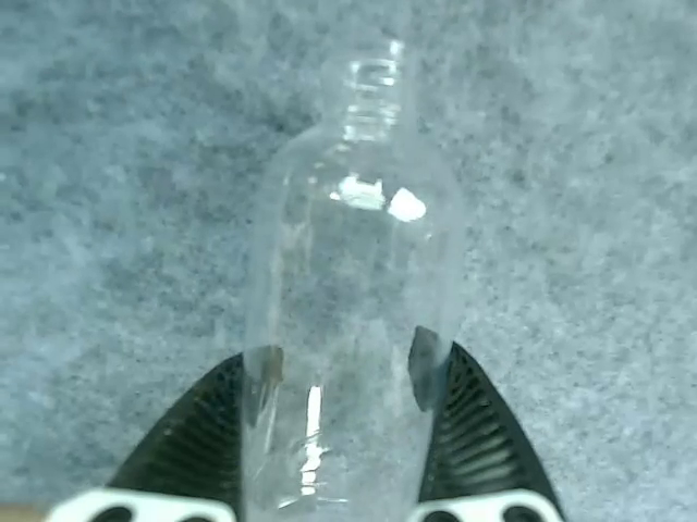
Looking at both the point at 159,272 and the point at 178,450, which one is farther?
the point at 159,272

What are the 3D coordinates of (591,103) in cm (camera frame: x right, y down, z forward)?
(5.3, -3.7, 11.4)

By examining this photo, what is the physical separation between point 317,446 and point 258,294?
0.135ft

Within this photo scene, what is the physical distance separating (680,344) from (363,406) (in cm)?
9.2

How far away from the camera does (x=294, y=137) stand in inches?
4.18

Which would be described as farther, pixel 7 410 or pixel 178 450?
pixel 7 410

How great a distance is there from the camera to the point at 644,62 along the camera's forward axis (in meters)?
0.113

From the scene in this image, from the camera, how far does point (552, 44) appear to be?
0.109 meters

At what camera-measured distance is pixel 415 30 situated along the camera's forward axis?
0.341 feet

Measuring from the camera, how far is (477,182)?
0.115 meters

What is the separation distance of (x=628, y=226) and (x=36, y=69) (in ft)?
0.450

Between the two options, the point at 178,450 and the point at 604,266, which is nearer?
the point at 178,450

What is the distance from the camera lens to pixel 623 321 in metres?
0.133

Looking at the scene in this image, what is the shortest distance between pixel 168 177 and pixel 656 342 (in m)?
0.133

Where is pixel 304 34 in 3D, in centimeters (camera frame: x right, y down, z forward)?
(-1.2, -4.7, 10.1)

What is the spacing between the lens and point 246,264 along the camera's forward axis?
4.41 inches

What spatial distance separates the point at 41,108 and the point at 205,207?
0.036m

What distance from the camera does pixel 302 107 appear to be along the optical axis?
0.105 metres

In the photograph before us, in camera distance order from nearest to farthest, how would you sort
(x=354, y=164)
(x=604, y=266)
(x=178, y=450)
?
(x=178, y=450) → (x=354, y=164) → (x=604, y=266)

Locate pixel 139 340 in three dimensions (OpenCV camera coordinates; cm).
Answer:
(-5.1, 1.8, 11.4)

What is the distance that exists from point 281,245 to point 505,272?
56 mm

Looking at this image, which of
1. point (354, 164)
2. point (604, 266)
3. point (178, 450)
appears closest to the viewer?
point (178, 450)

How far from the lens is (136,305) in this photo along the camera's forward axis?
112 millimetres
